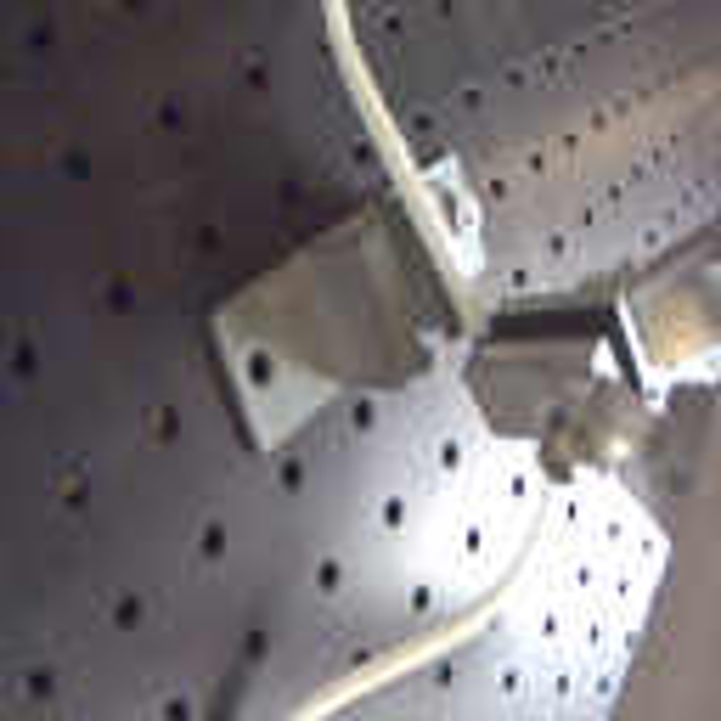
<question>Let me know the depth of the fixture at pixel (340, 295). [cm] No need to be exact.</question>
<answer>14 centimeters</answer>
<question>What depth does the camera see point (633, 571) at? [cm] No need to be exact.</question>
<answer>25 centimeters</answer>
<question>Is point (199, 256) farther from the camera than point (470, 678), or is it the other way around?</question>
<answer>point (470, 678)</answer>
<question>how much further is point (616, 515) than point (171, 684) from the cam
[cm] No need to be exact.</question>
<answer>11 centimeters</answer>
<question>What's the z-distance of point (532, 138) from the camera? [cm] No need to be exact.</question>
<answer>20 centimeters</answer>
